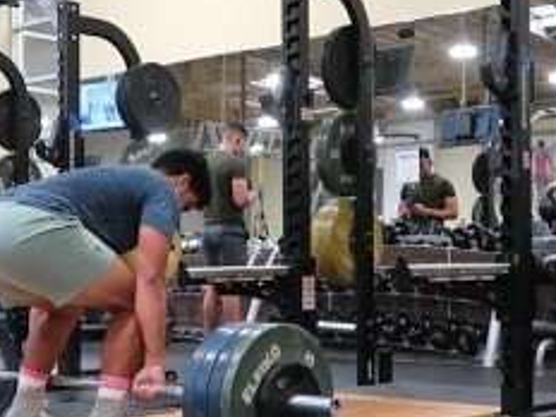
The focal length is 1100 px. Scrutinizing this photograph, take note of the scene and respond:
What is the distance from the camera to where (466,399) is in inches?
169

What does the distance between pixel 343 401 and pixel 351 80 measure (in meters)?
1.35

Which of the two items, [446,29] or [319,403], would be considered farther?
[446,29]

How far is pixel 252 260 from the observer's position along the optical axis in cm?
607

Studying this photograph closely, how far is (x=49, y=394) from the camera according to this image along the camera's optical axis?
14.8 ft

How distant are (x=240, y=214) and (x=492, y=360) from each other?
5.69 ft

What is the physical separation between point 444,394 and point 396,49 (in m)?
2.92

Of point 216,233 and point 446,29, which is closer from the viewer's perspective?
point 216,233

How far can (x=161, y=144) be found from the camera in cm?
614

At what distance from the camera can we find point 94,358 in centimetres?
701

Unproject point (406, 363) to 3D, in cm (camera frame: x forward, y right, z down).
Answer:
(656, 77, 93)

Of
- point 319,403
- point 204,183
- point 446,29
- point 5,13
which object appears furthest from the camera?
point 5,13

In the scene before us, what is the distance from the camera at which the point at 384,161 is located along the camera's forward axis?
23.8 feet

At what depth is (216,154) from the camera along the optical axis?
5.40 metres

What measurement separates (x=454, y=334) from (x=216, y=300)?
1.59m

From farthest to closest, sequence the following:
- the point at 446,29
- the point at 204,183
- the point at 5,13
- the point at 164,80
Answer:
the point at 5,13 → the point at 446,29 → the point at 164,80 → the point at 204,183

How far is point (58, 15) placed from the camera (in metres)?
5.07

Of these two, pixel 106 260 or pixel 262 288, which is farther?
pixel 262 288

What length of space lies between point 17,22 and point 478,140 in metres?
4.19

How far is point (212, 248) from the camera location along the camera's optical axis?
5.45 meters

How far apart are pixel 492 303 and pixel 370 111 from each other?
1111mm

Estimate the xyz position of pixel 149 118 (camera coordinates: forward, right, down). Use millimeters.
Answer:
(5343, -626, -437)

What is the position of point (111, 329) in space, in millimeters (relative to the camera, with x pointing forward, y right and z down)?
(2896, -443, 322)
